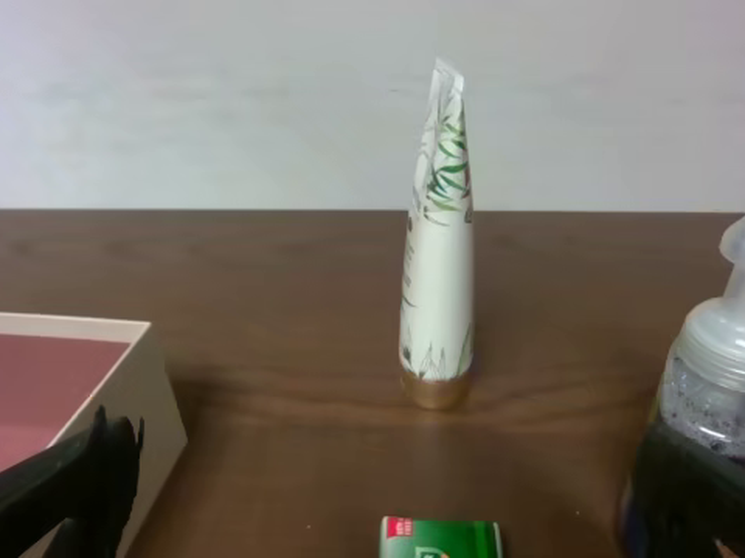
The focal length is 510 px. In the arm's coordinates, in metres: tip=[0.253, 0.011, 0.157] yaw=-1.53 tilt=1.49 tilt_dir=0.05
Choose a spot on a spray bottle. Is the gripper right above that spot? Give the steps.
Spray bottle: pixel (738, 365)
Spot straight below the gripper: below the image
Offset right in the image ≈ 0.130 m
Offset up in the image ≈ 0.084 m
Image right, in the arm's axes = (cos(yaw), sin(yaw)) = (cos(-1.53), sin(-1.53)) = (0.041, -0.999)
Image up, in the arm's axes = (-sin(yaw), cos(yaw)) = (0.999, 0.041)
Move = offset right * image right + offset up * image up = 0.130 * (0.041, -0.999) + 0.084 * (0.999, 0.041) = (0.089, -0.126) m
Target = tip + move = (0.253, 0.011) + (0.089, -0.126) = (0.342, -0.115) m
Distance to move = sqrt(0.089^2 + (-0.126)^2) = 0.154 m
Lined up (within 0.02 m)? 0.154 >= 0.02, so no
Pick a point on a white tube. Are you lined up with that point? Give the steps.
White tube: pixel (438, 250)
Spot straight below the gripper: below the image
Offset right in the image ≈ 0.025 m
Offset up in the image ≈ 0.182 m
Image right, in the arm's axes = (cos(yaw), sin(yaw)) = (cos(-1.53), sin(-1.53)) = (0.041, -0.999)
Image up, in the arm's axes = (-sin(yaw), cos(yaw)) = (0.999, 0.041)
Move = offset right * image right + offset up * image up = 0.025 * (0.041, -0.999) + 0.182 * (0.999, 0.041) = (0.183, -0.018) m
Target = tip + move = (0.253, 0.011) + (0.183, -0.018) = (0.436, -0.007) m
Distance to move = sqrt(0.183^2 + (-0.018)^2) = 0.184 m
Lined up (within 0.02 m)? 0.184 >= 0.02, so no
